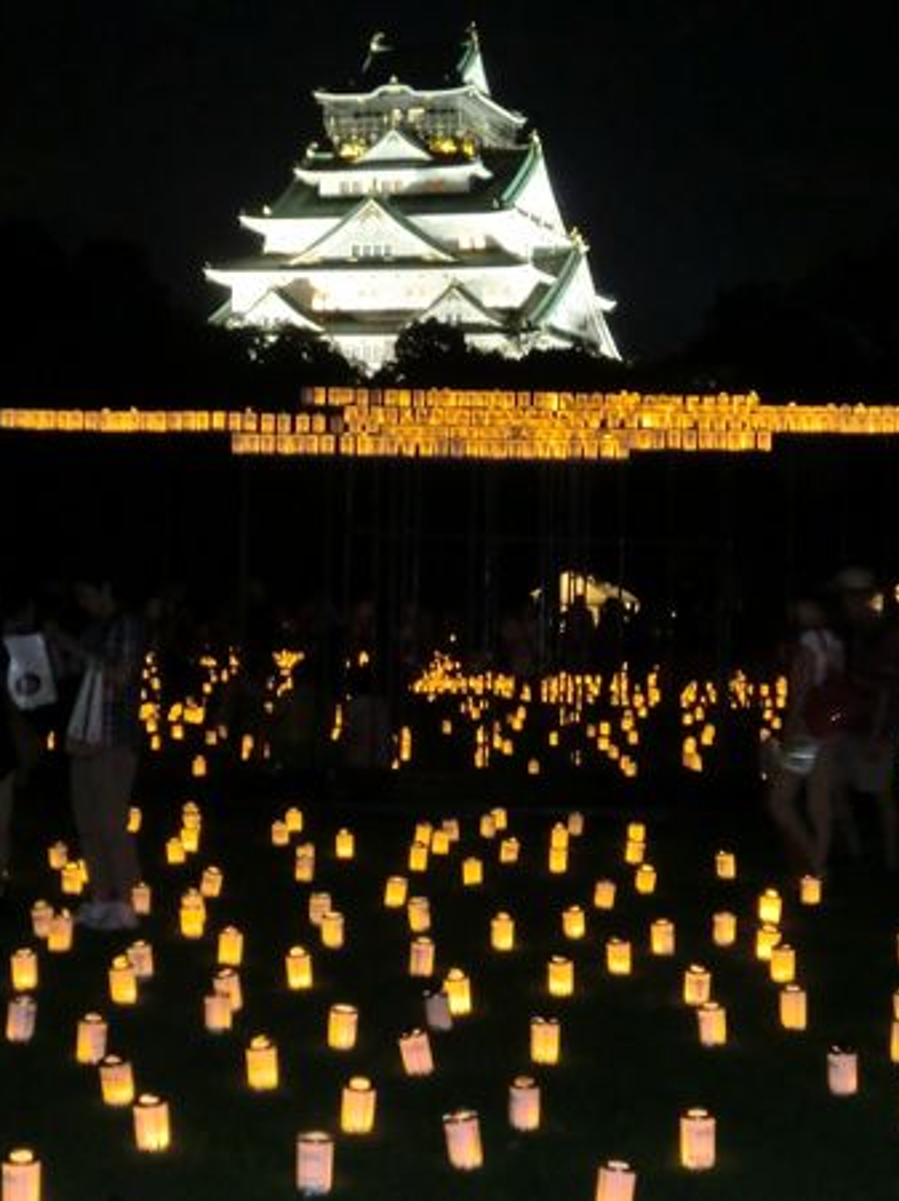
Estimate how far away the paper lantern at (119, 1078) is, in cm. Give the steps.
Edge pixels: (116, 1055), (116, 1107)
Physical size ≈ 16.4 cm
Size in pixels = 1107 - 1055 = 52 px
Focal length ≈ 2250 px
Depth = focal length * physical size / size in pixels = 2250 * 16.4 / 52 = 709.6 cm
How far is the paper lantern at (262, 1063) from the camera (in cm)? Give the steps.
Edge pixels: (260, 1034), (264, 1091)
Physical size ≈ 18.8 cm
Size in pixels = sqrt((264 - 260)^2 + (1091 - 1034)^2) = 57 px
Depth = focal length * physical size / size in pixels = 2250 * 18.8 / 57 = 742.1 cm
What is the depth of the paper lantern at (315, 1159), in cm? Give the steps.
Edge pixels: (315, 1130), (315, 1197)
Physical size ≈ 18.1 cm
Size in pixels = 1197 - 1130 = 67 px
Depth = focal length * physical size / size in pixels = 2250 * 18.1 / 67 = 607.8 cm
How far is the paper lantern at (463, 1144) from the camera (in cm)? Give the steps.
Edge pixels: (459, 1110), (467, 1171)
Physical size ≈ 17.5 cm
Size in pixels = sqrt((467 - 459)^2 + (1171 - 1110)^2) = 62 px
Depth = focal length * physical size / size in pixels = 2250 * 17.5 / 62 = 635.1 cm
